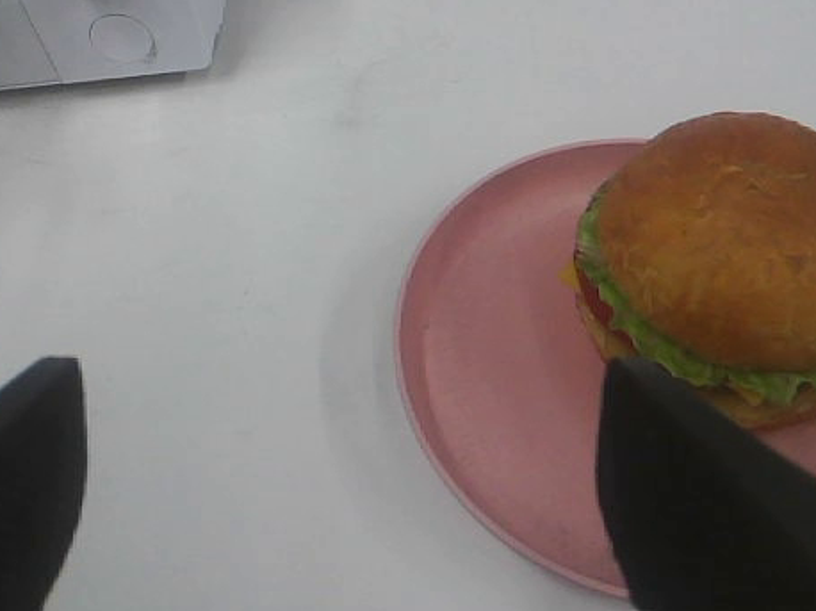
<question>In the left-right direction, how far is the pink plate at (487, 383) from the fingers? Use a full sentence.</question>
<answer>The left/right displacement of the pink plate at (487, 383) relative to the tool tip is 6.6 cm right.</answer>
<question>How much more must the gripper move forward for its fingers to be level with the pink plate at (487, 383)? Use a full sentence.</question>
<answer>Along the gripper's pointing direction, the pink plate at (487, 383) lies ahead of the fingertips by 22.4 cm.</answer>
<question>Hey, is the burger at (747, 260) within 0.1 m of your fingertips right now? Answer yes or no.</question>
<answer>No</answer>
